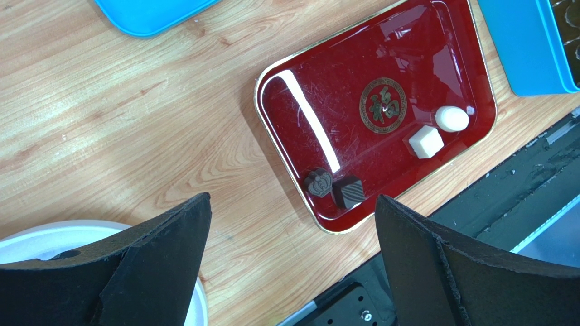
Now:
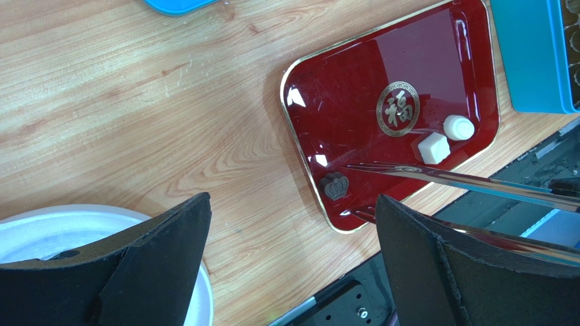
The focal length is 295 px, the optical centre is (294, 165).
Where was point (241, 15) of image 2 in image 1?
[212, 30]
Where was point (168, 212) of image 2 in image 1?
on the gripper
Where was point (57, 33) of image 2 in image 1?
[42, 65]
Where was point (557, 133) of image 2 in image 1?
[570, 115]
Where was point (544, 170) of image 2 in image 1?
[560, 156]
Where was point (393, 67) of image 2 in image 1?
[373, 64]
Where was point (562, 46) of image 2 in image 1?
[551, 21]
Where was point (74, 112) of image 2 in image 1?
[63, 136]
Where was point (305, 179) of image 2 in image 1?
[292, 183]
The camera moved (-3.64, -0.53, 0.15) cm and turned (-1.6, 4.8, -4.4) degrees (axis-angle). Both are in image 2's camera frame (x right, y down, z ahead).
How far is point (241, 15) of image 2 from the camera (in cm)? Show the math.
In image 1: (212, 30)
Lens distortion: small
With the camera's turn undone = (212, 30) rotated by (1.6, -4.8, 4.4) degrees = (195, 9)
Parallax in x = 195 - 241 = -46 px
Pixels from centre = 195 - 294 = -99 px
Depth = (focal length × move right - pixels from centre × move ahead) / parallax = (295 × (-3.64) - (-99) × 0.15) / (-46) = (-1073.8 - (-14.85)) / (-46) = -1058.95 / (-46) = 23.0 cm
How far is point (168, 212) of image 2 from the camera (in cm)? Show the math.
In image 1: it moves with the camera, so can't triangulate
Estimated depth ≈ 11.3 cm
